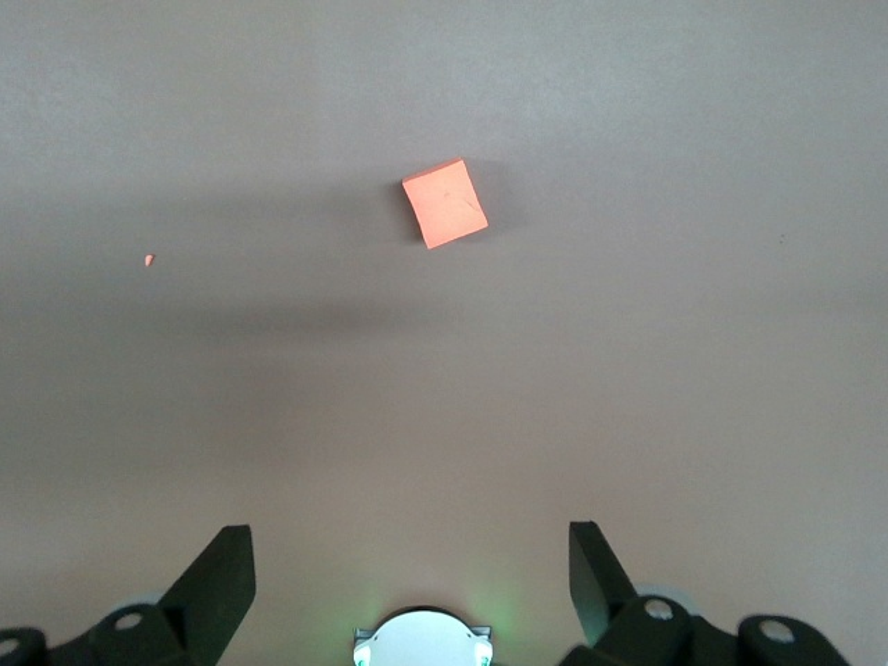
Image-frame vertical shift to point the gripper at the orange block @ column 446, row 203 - up
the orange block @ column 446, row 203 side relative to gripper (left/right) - right
